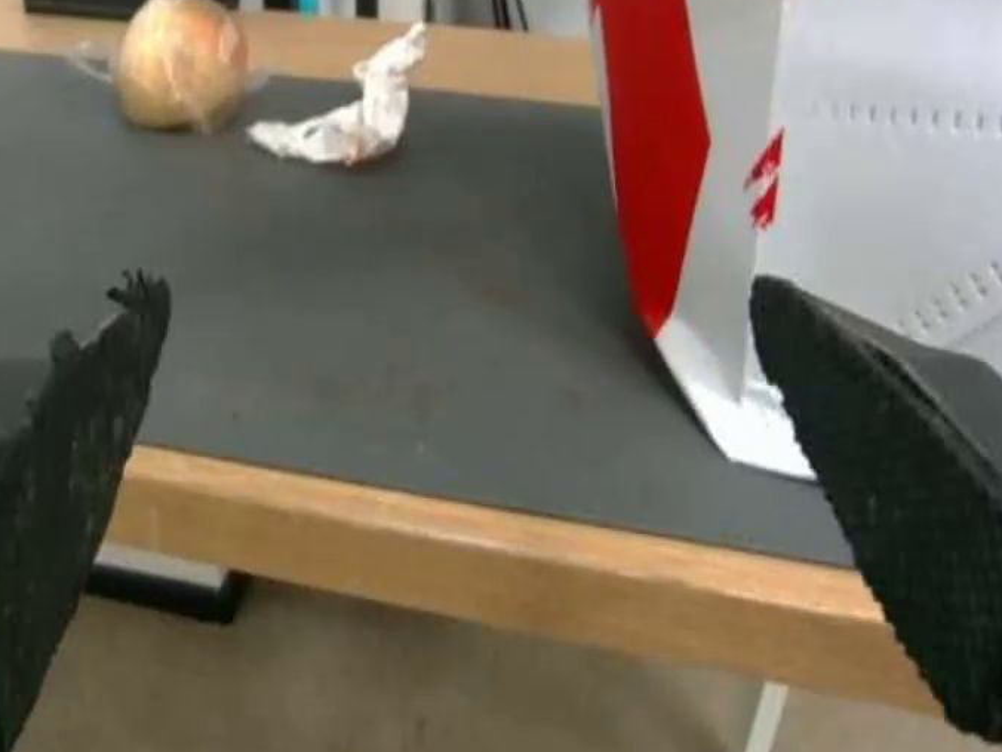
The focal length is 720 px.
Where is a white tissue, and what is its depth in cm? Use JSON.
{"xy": [363, 129], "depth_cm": 44.4}
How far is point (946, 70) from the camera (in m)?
0.192
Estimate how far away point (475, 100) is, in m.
0.573
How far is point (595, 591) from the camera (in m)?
0.208
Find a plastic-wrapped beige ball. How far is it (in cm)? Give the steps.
Pixel: (181, 63)
Edges: (116, 60), (246, 60)
Apparent size = 246 - 116 = 130 px
Physical size ~ 8.5 cm
Depth = focal length * physical size / apparent size = 720 * 8.5 / 130 = 47.1 cm
